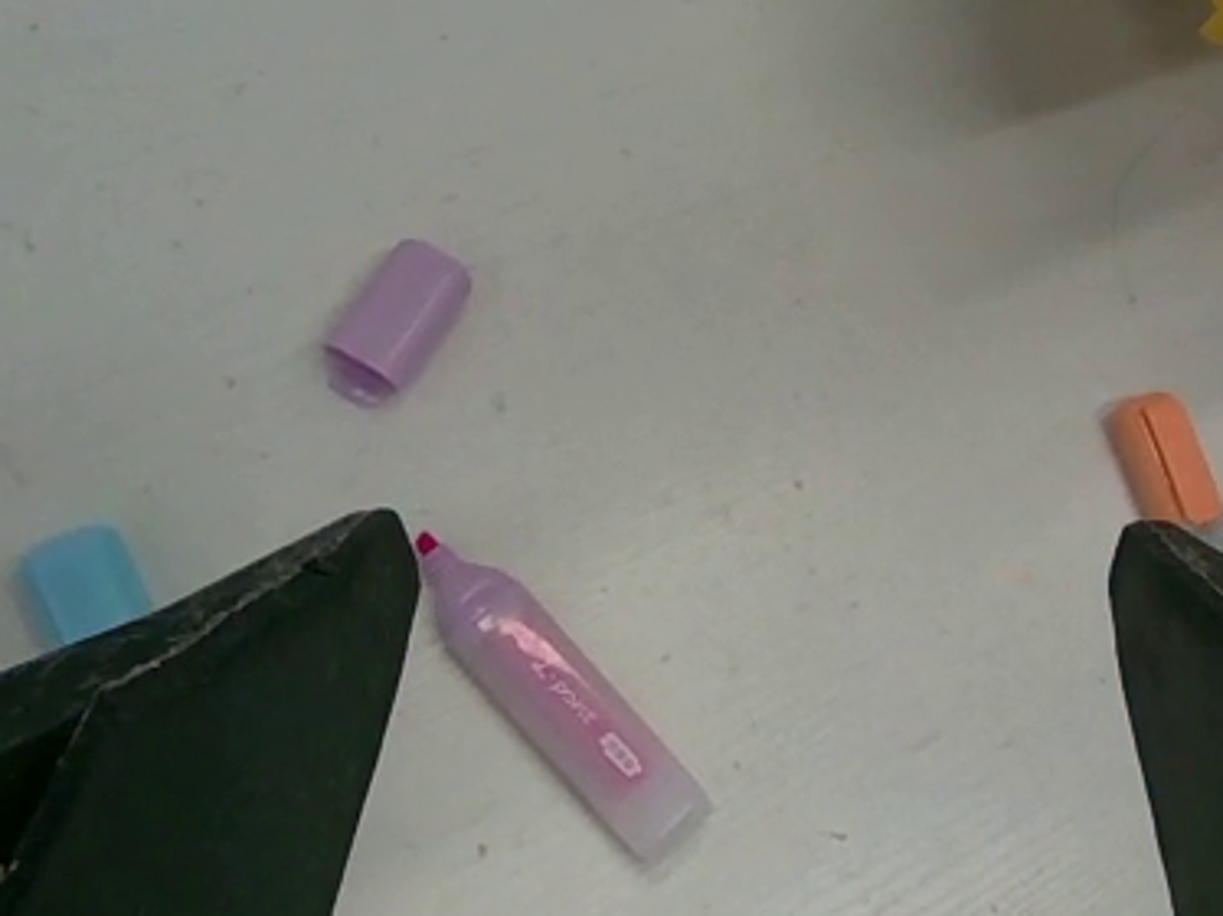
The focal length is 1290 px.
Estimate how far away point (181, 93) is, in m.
0.360
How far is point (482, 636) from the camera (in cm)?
32.6
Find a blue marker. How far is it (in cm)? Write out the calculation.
Location: (83, 574)
Opposite edges: (20, 607), (135, 561)
Span in pixels = √((135 - 20)² + (607 - 561)²) = 124 px
Actual span ≈ 2.9 cm
Depth = focal length × actual span / span in pixels = 1290 × 2.9 / 124 = 30.2 cm
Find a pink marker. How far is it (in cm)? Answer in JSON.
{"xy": [560, 701], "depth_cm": 32.5}
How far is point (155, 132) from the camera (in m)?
0.354
